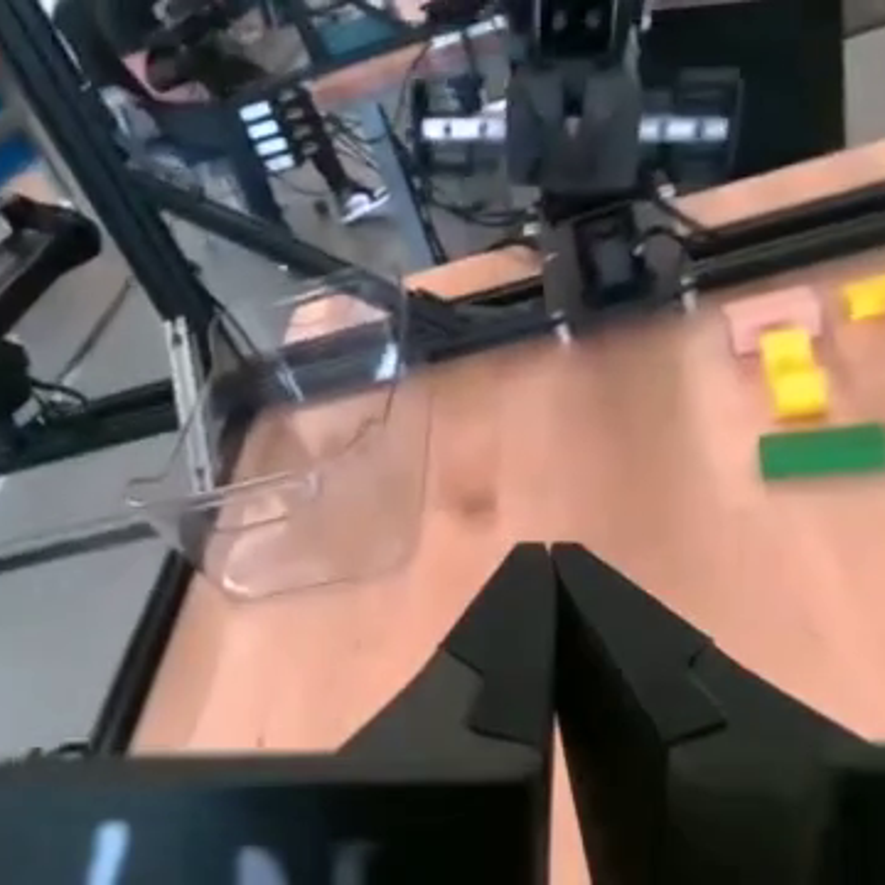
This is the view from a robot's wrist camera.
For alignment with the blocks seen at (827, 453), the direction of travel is right.
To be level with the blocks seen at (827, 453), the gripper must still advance 33.9cm.
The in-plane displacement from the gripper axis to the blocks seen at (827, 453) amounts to 19.4cm right and 11.9cm down.
